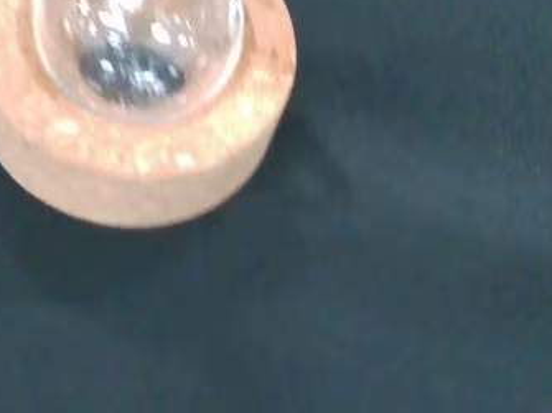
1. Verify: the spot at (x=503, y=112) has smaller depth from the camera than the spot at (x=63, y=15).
No
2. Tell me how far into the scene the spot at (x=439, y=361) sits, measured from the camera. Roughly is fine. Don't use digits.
Twenty-six centimetres
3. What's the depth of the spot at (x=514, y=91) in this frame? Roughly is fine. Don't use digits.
Thirty centimetres
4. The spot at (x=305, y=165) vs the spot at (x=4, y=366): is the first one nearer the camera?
No
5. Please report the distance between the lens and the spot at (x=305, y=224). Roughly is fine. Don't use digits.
Twenty-six centimetres
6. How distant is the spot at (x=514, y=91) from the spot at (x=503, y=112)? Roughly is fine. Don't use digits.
One centimetre
